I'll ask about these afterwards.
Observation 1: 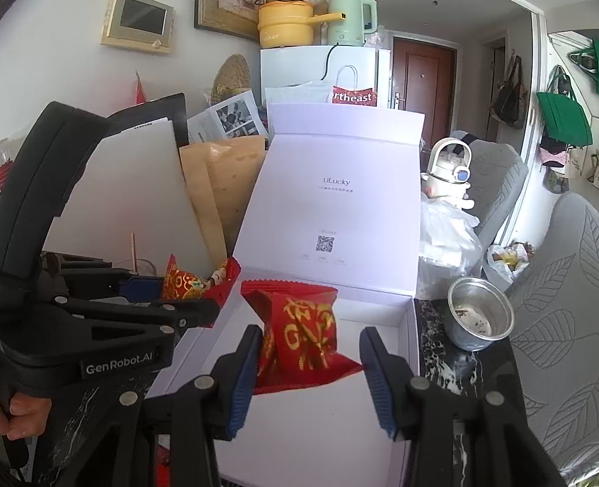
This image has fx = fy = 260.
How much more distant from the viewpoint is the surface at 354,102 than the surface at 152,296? 69.6 centimeters
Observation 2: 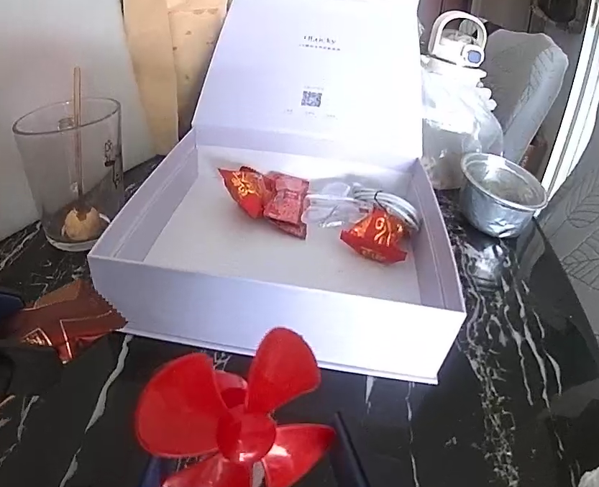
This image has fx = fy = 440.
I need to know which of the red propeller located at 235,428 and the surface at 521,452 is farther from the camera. the surface at 521,452
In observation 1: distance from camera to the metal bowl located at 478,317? 29.3 centimeters
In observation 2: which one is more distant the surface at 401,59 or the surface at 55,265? the surface at 401,59
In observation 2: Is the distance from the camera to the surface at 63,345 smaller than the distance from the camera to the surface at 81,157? yes
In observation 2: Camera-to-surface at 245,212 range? 39.2 centimeters
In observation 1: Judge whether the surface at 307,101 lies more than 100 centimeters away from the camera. no
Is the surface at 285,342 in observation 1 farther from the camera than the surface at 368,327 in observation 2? no
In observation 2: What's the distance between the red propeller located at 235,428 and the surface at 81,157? 25.7 centimeters
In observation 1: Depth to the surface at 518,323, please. 32.4 centimeters
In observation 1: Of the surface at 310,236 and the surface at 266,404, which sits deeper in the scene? the surface at 310,236
